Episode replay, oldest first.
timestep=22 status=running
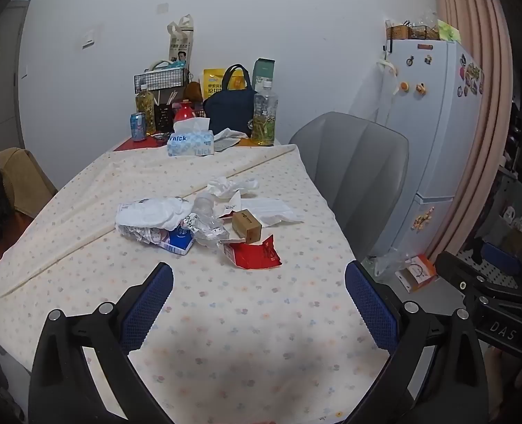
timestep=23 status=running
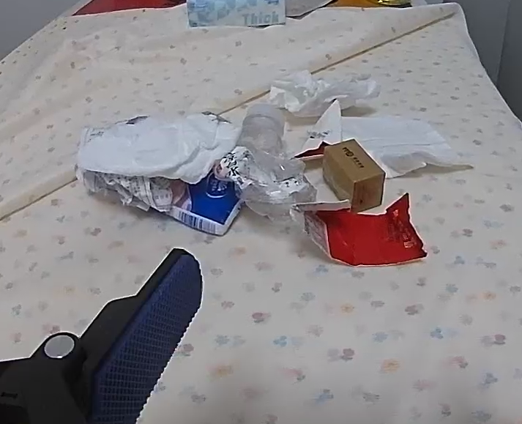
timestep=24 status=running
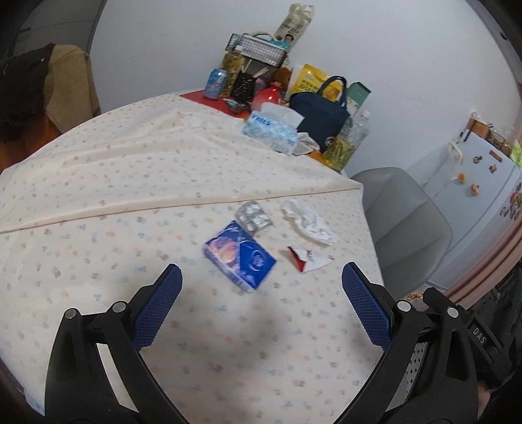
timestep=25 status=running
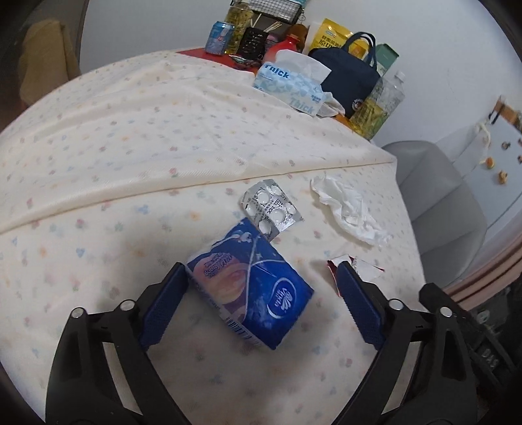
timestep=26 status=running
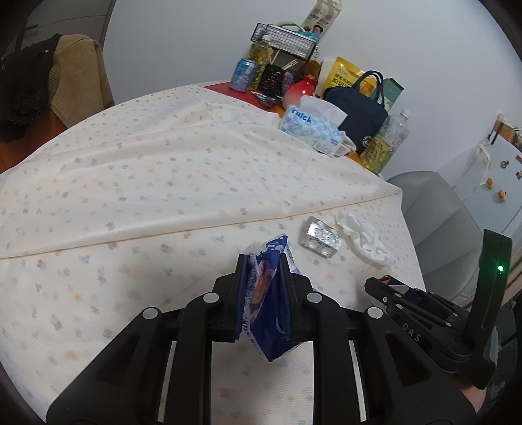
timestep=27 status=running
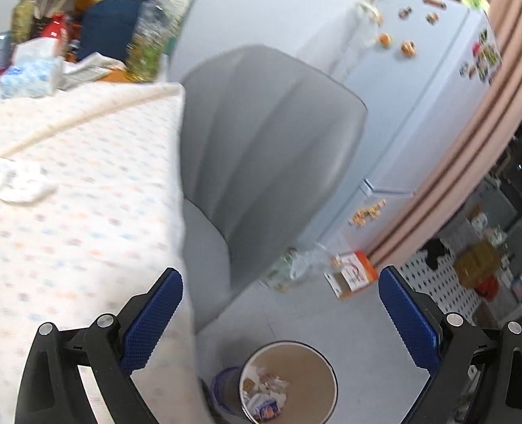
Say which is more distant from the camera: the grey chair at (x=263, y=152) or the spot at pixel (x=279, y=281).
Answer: It would be the spot at pixel (x=279, y=281).
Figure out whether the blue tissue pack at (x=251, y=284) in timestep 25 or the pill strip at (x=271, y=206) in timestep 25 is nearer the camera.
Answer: The blue tissue pack is closer.
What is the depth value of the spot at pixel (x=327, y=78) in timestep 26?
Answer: Maybe 62.5 cm.
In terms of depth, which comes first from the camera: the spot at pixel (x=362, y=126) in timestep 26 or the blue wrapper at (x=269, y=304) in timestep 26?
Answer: The blue wrapper at (x=269, y=304) in timestep 26 is nearer.
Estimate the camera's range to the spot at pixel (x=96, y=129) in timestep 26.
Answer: About 20.6 cm.
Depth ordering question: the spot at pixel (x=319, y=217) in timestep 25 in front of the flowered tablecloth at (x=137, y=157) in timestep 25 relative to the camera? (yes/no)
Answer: no
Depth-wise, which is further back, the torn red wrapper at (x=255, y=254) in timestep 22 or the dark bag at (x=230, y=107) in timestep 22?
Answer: The dark bag.
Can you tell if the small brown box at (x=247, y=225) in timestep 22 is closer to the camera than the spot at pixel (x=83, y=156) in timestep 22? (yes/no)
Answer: yes
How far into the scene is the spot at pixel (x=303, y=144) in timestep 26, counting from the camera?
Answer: Close to 40.1 cm.
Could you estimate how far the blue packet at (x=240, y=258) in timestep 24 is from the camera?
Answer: 21.0 cm, roughly.
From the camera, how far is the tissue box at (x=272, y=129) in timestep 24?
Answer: Roughly 46.6 cm from the viewpoint.
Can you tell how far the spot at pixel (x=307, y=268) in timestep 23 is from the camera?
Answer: I'd estimate 28.7 cm.
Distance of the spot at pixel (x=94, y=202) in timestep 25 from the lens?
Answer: 10.9 cm or so.
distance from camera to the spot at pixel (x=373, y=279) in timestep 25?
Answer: It's about 18.0 cm away.
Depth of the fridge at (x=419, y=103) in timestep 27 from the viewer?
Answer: 66.0 cm.
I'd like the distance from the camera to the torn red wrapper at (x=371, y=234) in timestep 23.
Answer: It's roughly 30.1 cm from the lens.
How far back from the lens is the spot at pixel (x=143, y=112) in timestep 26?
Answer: Somewhere near 28.3 cm.
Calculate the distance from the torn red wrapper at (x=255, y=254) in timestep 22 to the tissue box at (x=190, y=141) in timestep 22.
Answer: Somewhere around 41.0 cm.
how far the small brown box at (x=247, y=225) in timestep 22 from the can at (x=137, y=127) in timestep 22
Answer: Best guess: 68.6 cm.
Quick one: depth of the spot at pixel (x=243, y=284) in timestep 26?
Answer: 8.9 cm, roughly.
